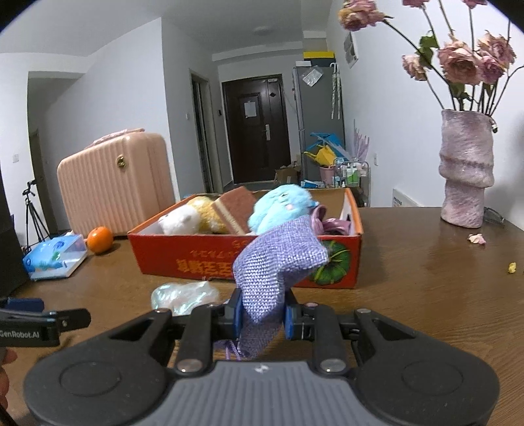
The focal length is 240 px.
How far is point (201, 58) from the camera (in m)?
3.186
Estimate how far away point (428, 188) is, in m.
0.886
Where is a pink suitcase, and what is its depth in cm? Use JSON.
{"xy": [115, 183], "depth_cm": 45.9}
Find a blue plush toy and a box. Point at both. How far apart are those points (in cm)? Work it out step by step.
Blue plush toy: at (286, 203), depth ≈ 29.4 cm
Box: at (200, 256), depth ≈ 30.8 cm
Difference in the image plane ≈ 12.7 cm
Depth difference = 30.8 - 29.4 = 1.4 cm
Total distance = sqrt(difference in the image plane^2 + depth difference^2) = sqrt(12.7^2 + 1.4^2) = 12.8 cm
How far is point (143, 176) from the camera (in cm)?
46.5
